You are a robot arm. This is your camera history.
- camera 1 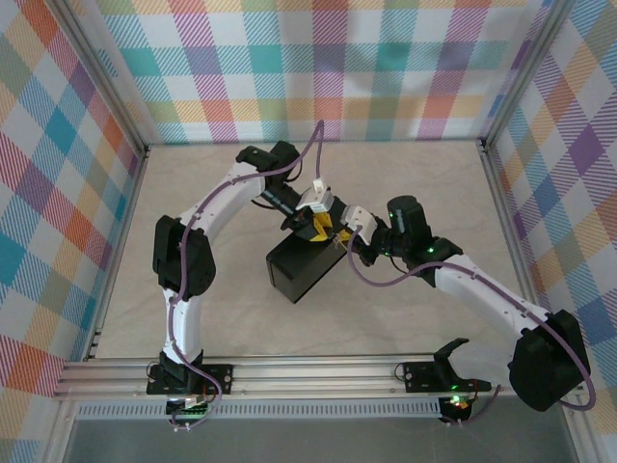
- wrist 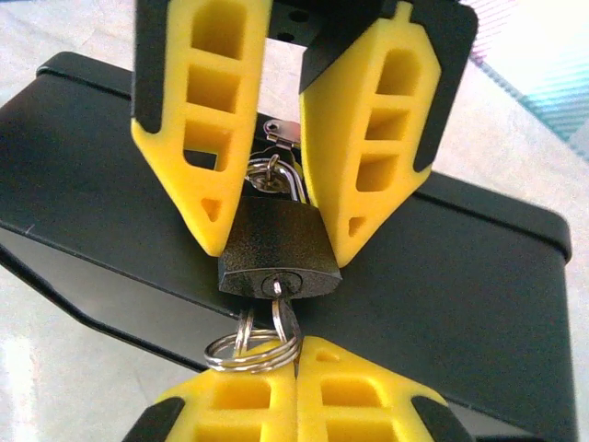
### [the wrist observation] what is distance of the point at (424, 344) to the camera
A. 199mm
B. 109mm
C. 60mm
B

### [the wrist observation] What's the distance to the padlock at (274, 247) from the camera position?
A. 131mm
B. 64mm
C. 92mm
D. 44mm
C

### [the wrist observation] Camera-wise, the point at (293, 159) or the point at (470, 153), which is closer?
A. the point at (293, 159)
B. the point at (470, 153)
A

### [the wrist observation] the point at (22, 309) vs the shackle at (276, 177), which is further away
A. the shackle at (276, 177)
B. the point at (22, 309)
B

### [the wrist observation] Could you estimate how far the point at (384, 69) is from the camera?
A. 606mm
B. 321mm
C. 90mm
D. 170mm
C

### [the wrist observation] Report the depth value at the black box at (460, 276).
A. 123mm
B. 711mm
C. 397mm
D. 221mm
A

